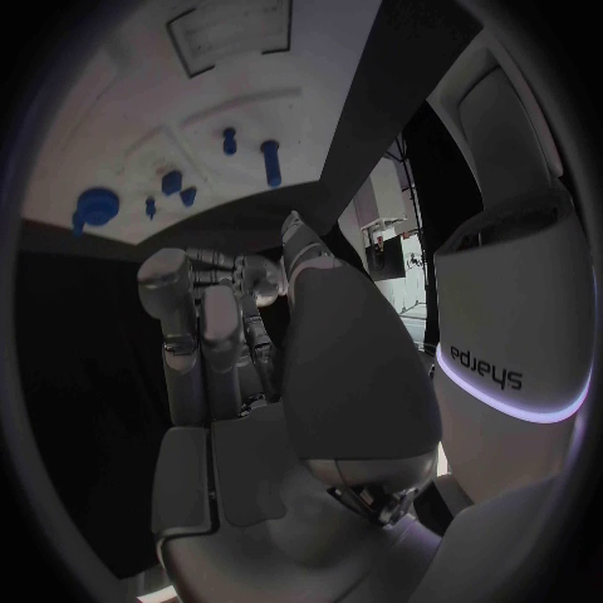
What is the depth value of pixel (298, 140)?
About 17.0 cm

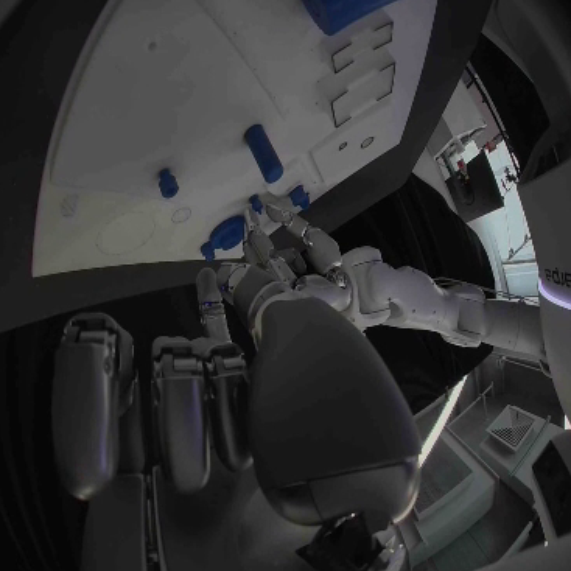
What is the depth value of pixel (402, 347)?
About 123.3 cm

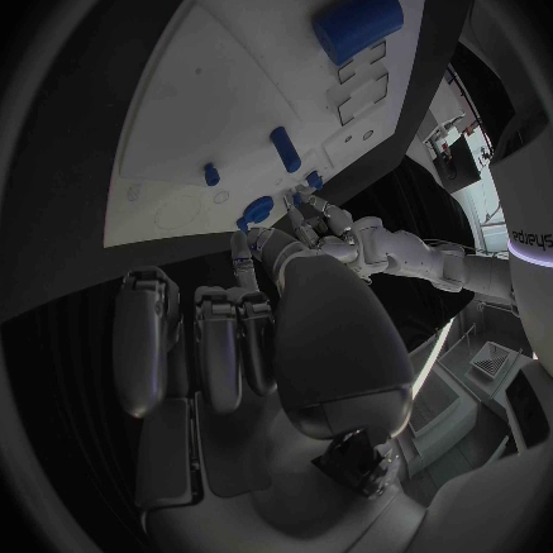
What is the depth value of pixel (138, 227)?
About 16.2 cm

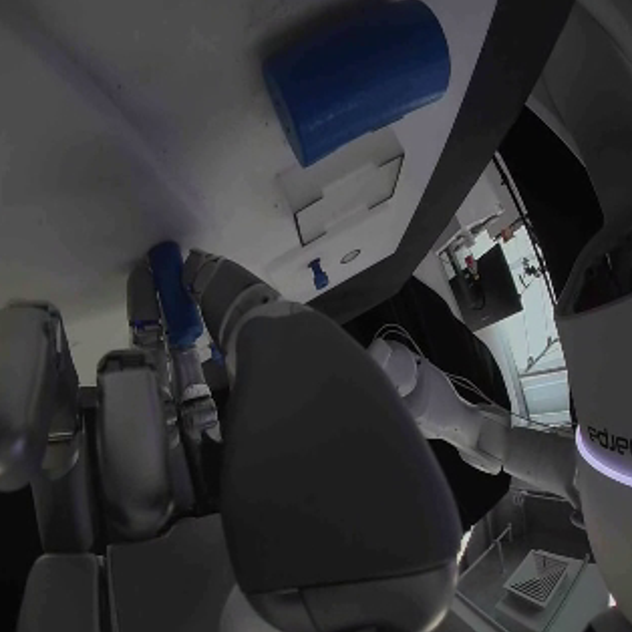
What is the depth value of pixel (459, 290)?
About 175.3 cm

